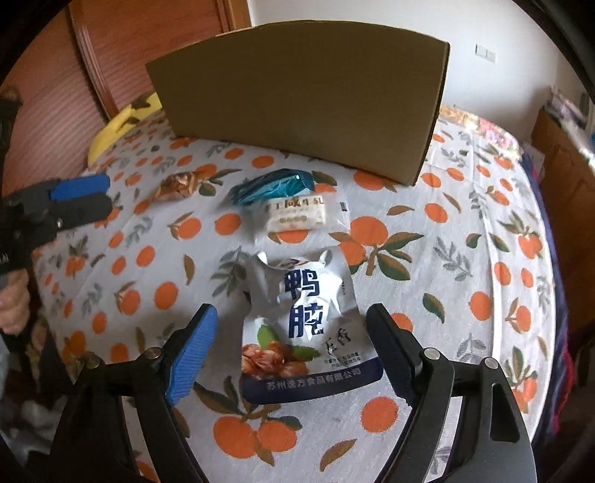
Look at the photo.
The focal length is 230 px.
- I need to know which is nearer the camera, the white nougat packet @ (x=297, y=216) or the silver duck-snack pouch @ (x=300, y=320).
- the silver duck-snack pouch
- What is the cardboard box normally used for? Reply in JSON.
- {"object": "cardboard box", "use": "storing or carrying things"}
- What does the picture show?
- A gripper reaches toward small snack packets on a fruit-patterned tablecloth, with a cardboard box behind them.
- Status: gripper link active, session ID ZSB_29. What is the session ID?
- The session ID is ZSB_29.
- how far away is the copper foil packet @ (x=179, y=185) from the camera in this shot
(in millimeters)
- ~180 mm
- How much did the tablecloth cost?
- Can't tell from the photo.
- Straight-line distance, the silver duck-snack pouch @ (x=300, y=320) to pixel (x=151, y=356) in millimeters?
- ~68 mm
- Has pixel (x=308, y=268) got more than 60 mm of space between it and the camera? True or false?
- true
